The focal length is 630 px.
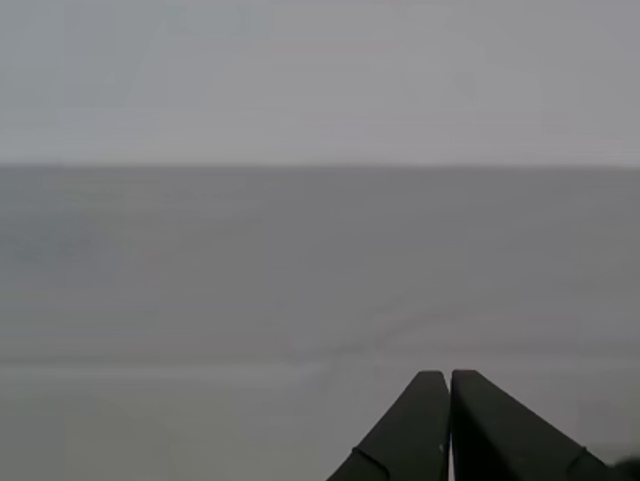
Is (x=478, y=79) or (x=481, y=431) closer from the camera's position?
(x=481, y=431)

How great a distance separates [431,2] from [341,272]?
0.21m

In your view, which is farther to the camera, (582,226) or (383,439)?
(582,226)

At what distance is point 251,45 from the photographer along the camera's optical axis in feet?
1.66

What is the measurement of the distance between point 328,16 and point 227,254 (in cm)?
19.6

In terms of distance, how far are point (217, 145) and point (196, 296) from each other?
0.16m

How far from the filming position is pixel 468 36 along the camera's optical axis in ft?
1.61

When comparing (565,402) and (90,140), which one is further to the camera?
(90,140)

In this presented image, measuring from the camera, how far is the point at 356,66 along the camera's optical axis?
1.677 feet

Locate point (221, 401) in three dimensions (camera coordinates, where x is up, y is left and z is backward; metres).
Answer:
(-0.101, 0.062, -0.394)

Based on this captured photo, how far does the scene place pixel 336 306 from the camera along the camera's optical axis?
446 millimetres

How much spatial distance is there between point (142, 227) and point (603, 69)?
1.292ft

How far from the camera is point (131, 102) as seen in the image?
0.54m

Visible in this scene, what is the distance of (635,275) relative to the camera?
450mm

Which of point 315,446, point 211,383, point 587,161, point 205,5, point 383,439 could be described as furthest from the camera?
point 587,161

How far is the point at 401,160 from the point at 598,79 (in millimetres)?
176

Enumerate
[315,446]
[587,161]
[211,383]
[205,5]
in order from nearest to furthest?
[315,446] → [211,383] → [205,5] → [587,161]

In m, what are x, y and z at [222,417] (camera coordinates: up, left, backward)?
(-0.110, 0.060, -0.386)

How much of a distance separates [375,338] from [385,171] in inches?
7.43

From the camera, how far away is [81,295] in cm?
47.1

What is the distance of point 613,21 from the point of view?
1.552 ft

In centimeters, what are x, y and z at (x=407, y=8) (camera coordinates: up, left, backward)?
(17.4, -6.7, -48.1)

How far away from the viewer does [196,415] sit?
0.39 m
